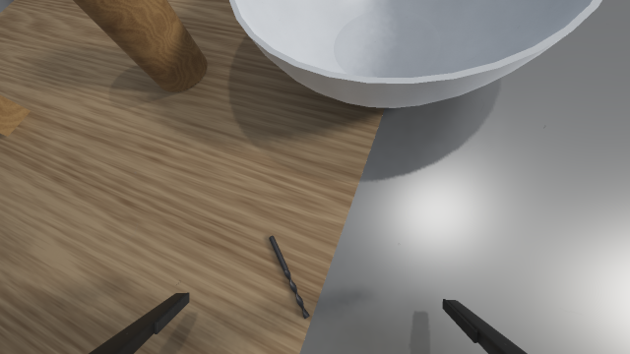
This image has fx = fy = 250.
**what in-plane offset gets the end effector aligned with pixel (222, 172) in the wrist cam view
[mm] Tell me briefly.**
That's 65 millimetres left and 55 millimetres up.

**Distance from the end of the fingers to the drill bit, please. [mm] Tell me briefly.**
It's 35 millimetres.

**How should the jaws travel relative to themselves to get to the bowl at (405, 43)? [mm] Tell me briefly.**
67 millimetres right, 153 millimetres up and 85 millimetres forward, gripper frame.

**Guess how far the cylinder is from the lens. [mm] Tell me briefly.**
The depth is 168 millimetres.

